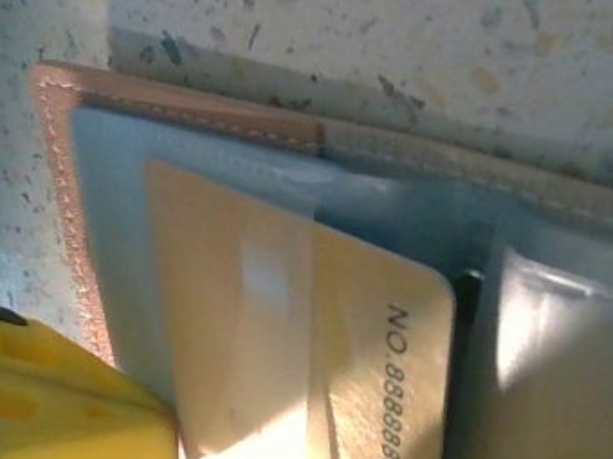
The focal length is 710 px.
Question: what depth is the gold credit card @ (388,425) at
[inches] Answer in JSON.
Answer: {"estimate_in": 3.4}

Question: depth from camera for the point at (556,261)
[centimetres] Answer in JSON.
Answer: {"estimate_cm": 6.9}

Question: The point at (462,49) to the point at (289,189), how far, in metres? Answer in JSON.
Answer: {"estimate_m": 0.027}

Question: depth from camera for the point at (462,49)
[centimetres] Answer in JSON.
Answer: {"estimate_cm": 7.4}

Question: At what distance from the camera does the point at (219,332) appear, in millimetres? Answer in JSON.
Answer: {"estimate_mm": 105}

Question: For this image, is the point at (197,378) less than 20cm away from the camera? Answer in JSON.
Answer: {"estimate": true}

